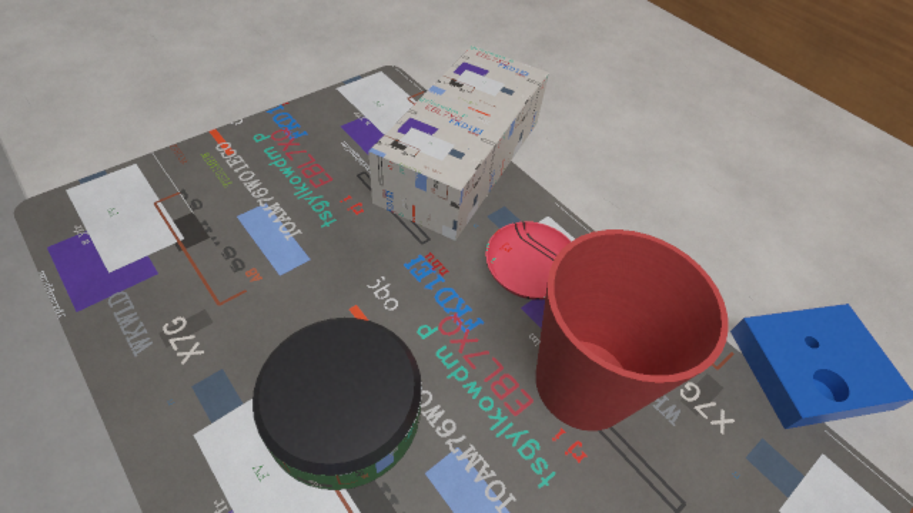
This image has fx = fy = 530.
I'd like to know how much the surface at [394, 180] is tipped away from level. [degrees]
90
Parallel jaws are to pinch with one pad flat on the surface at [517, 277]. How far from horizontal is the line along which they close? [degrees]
90
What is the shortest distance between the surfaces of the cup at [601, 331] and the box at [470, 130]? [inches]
3.7
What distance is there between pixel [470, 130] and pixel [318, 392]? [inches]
8.1
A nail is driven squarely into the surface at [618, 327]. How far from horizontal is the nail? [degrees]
8
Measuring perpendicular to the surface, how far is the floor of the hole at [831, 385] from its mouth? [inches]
0.5
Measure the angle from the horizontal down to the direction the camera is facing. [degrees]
52
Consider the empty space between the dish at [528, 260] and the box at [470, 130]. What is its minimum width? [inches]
0.9
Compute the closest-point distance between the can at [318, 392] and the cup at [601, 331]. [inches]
2.5
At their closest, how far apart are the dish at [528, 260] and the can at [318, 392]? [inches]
3.1
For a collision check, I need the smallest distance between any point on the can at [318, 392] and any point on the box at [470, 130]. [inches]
3.9
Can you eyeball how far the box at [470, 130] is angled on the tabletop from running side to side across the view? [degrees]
62
